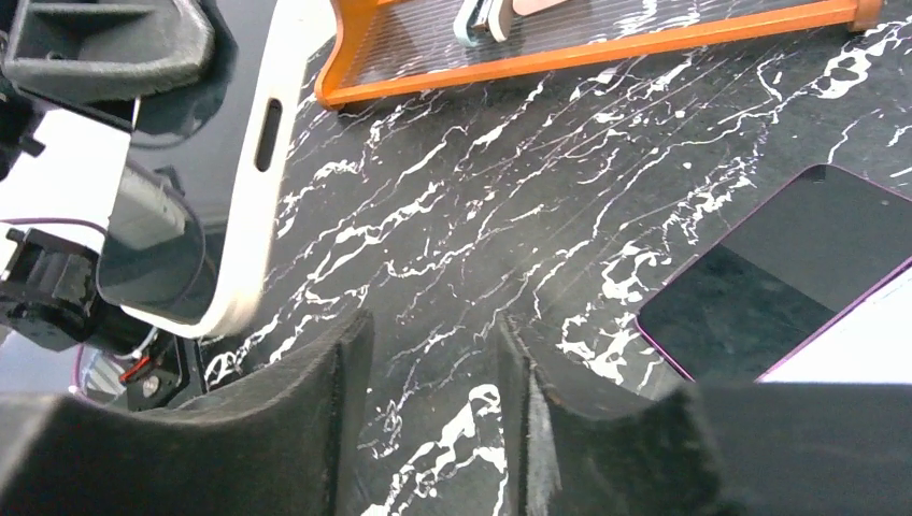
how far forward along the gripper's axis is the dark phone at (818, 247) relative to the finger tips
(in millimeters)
around 83 mm
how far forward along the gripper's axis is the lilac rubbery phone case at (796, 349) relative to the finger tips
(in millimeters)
around 32 mm
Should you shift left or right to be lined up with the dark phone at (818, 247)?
right
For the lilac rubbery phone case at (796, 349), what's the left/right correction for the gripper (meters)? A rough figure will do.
right 0.18 m
